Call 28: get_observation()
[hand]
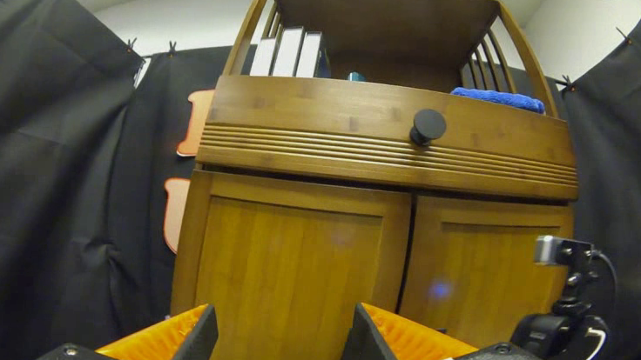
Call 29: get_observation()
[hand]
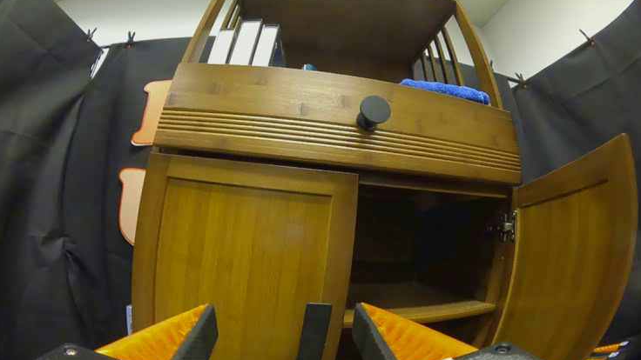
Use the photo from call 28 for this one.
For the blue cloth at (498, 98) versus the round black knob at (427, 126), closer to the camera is the round black knob.
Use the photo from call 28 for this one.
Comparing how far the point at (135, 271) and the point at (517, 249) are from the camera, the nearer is the point at (517, 249).
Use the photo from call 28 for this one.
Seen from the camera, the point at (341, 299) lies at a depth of 11.9 inches.
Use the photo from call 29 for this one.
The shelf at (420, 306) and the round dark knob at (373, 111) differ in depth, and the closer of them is the round dark knob.
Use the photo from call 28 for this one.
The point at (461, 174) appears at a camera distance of 12.7 inches.
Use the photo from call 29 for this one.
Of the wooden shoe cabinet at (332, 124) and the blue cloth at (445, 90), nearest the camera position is the wooden shoe cabinet.
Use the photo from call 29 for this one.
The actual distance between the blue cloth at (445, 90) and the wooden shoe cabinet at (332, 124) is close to 9.7 inches.
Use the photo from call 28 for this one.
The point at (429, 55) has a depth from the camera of 29.7 inches.
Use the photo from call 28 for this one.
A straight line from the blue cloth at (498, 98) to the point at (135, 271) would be 47.3 inches long.
